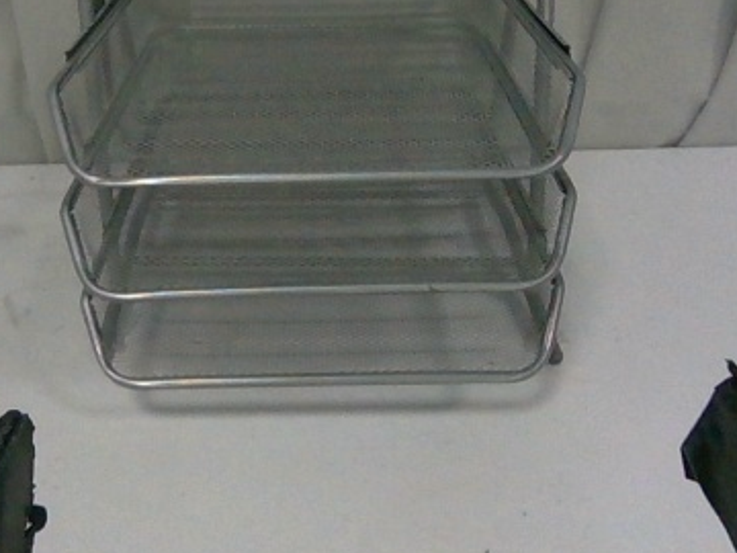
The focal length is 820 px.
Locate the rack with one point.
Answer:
(320, 160)

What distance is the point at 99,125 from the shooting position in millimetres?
413

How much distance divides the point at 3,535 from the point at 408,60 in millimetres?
648

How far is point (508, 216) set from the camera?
659mm

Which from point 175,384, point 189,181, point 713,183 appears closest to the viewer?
point 189,181

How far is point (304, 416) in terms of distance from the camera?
474 mm

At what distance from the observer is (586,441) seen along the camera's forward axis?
0.469 meters

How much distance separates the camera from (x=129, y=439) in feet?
1.480

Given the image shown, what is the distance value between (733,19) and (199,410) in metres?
0.539

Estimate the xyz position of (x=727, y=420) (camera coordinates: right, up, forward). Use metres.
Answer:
(0.040, -0.016, 0.098)

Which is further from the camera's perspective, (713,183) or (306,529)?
(713,183)

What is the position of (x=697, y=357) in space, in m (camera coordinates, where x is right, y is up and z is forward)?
(0.202, -0.049, 0.536)

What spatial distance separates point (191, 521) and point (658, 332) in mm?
322

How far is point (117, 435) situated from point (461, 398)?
200 millimetres

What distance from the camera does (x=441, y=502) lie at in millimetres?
428

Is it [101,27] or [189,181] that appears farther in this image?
[101,27]

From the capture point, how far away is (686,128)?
757 millimetres

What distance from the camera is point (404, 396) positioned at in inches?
19.40
